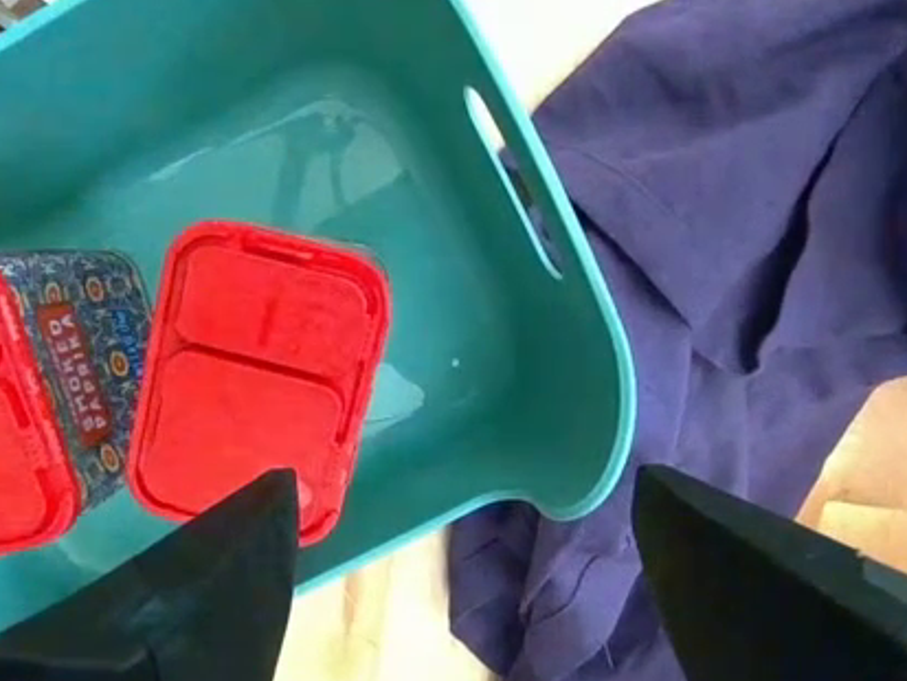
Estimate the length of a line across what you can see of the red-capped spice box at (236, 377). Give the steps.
Physical size ≈ 4.7 cm
Endpoints: (148, 359), (367, 405)
Size in the image = √((367 − 148)² + (405 − 359)²) = 224 px
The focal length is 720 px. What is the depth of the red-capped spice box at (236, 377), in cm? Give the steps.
Distance = focal length × physical size / size in the image = 720 × 4.7 / 224 = 15.1 cm
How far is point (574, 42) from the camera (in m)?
0.214
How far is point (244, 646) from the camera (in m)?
0.083
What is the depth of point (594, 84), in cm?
19.6
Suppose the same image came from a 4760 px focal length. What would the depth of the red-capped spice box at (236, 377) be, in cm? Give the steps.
Distance = focal length × physical size / size in the image = 4760 × 4.7 / 224 = 99.9 cm
